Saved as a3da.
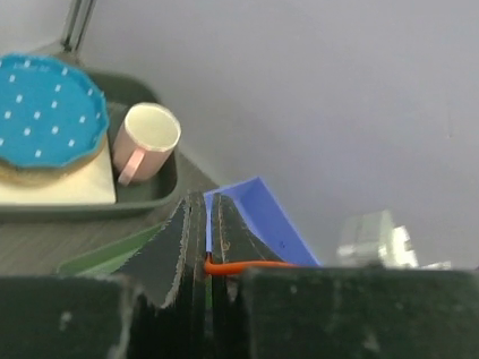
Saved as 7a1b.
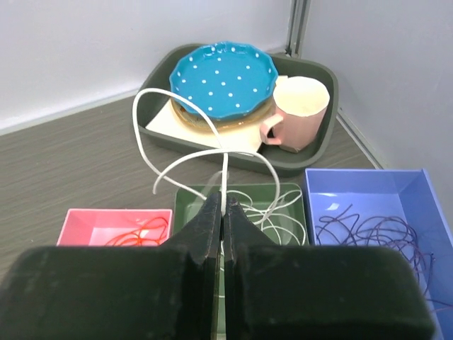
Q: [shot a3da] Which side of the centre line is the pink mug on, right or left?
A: left
